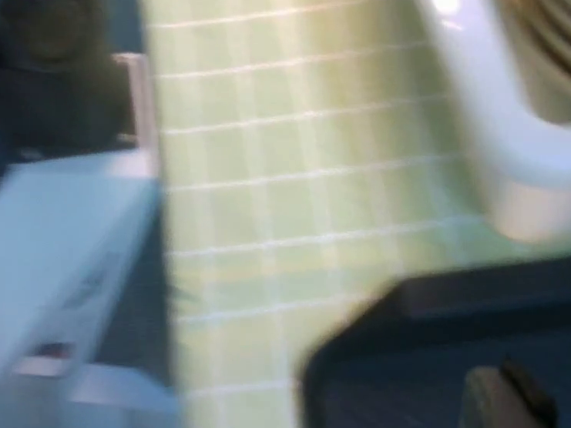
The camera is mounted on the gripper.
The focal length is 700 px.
> Distance of point (x=241, y=243) from the lens in millimetres? Roughly is fine.
In this image, the depth of point (x=241, y=243) is roughly 436 mm.
> how far away is point (x=401, y=285) from point (x=418, y=158)
I need it in millimetres. Roughly is fine.
Point (x=418, y=158) and point (x=401, y=285) are 103 mm apart.
> Does the camera see point (x=534, y=228) at a greater distance than point (x=315, y=125)?
no
> Give me the depth of point (x=258, y=266). I need it in millimetres. Roughly is fine.
The z-distance from the camera to point (x=258, y=266) is 428 mm.
